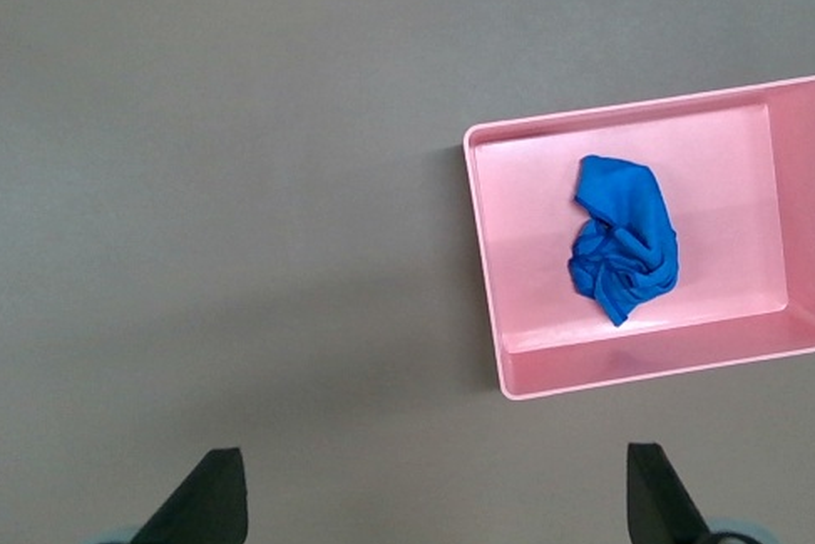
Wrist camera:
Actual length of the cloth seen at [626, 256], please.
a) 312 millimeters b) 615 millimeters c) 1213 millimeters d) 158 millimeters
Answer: d
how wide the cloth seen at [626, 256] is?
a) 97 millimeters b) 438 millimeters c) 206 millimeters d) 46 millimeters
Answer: a
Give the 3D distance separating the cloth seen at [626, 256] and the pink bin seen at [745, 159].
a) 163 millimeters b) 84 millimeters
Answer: a
